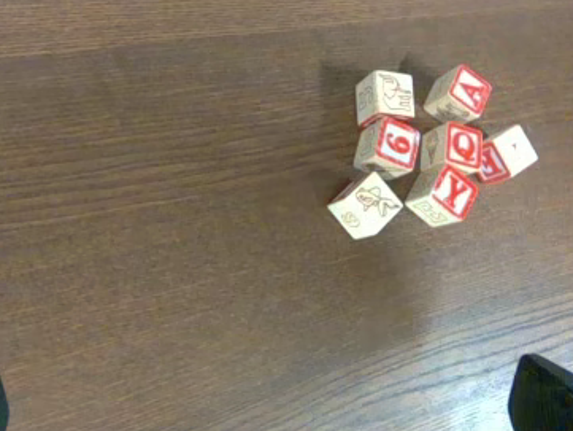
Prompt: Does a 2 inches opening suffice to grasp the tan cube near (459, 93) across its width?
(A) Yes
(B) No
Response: A

